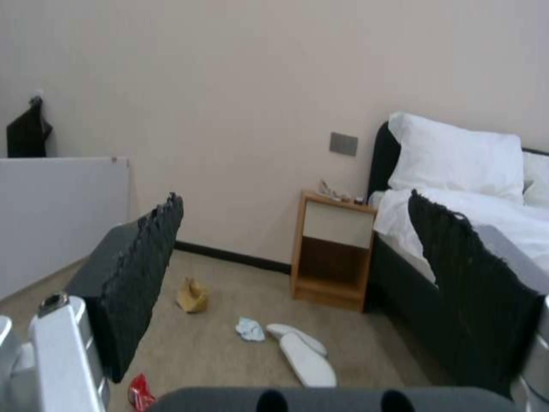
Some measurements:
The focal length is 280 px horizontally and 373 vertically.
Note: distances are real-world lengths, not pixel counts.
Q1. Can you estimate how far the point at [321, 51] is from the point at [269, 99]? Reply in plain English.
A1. Somewhere around 0.38 meters.

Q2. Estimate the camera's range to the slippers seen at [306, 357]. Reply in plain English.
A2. I'd estimate 1.01 meters.

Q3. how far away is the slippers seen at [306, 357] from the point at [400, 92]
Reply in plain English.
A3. Close to 1.33 meters.

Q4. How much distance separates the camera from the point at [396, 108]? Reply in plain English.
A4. 1.70 meters, roughly.

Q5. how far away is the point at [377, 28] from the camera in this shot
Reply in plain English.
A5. Roughly 1.63 meters.

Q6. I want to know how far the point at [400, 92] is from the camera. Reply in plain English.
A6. The depth is 1.69 meters.

